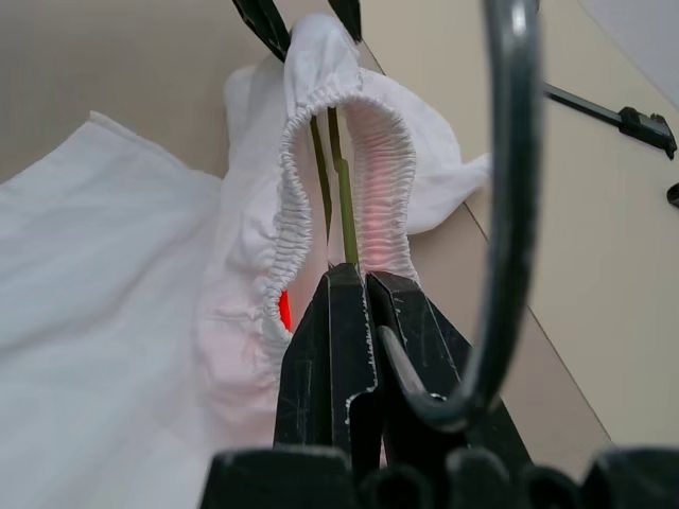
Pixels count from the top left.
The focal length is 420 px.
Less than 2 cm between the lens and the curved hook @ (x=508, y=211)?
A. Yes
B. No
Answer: B.
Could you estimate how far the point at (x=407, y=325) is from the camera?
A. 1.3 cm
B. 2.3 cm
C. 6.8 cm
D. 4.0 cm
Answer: C.
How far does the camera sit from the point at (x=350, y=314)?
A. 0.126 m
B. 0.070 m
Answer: B.
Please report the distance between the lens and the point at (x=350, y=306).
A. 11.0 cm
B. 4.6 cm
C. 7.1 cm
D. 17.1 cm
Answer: C.
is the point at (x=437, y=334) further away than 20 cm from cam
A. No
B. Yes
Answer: A.
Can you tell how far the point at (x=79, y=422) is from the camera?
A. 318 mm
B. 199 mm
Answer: B.
